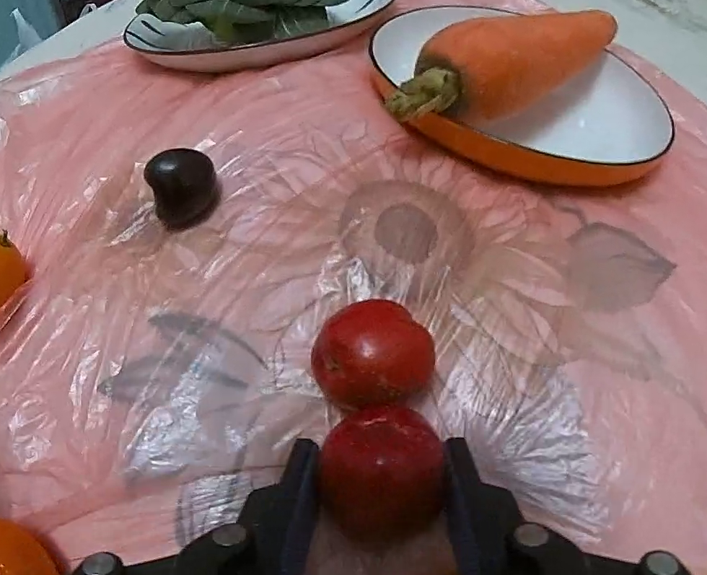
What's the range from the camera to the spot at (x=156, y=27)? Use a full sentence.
The estimated depth of the spot at (x=156, y=27) from the camera is 256 millimetres.
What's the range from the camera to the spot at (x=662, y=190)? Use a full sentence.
The estimated depth of the spot at (x=662, y=190) from the camera is 178 millimetres.
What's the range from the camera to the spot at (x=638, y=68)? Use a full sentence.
The estimated depth of the spot at (x=638, y=68) from the camera is 232 millimetres.
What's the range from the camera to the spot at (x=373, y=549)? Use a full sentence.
The estimated depth of the spot at (x=373, y=549) from the camera is 102 millimetres.
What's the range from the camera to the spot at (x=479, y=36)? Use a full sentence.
The estimated depth of the spot at (x=479, y=36) from the camera is 166 millimetres.
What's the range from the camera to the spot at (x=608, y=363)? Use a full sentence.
The estimated depth of the spot at (x=608, y=363) from the camera is 127 millimetres.
